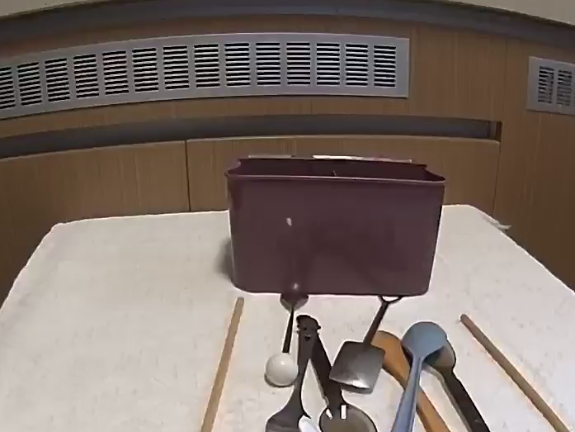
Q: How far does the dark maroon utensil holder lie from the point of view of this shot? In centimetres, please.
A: About 41.2 cm
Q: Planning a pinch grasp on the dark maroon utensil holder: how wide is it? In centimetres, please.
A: About 17.7 cm
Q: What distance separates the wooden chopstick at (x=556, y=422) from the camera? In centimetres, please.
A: About 27.1 cm
